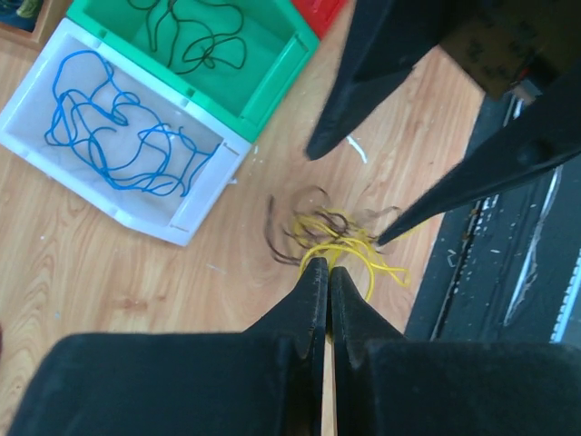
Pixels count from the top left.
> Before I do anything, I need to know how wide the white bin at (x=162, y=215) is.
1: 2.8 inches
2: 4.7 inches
2
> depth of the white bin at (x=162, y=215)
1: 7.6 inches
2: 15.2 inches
2
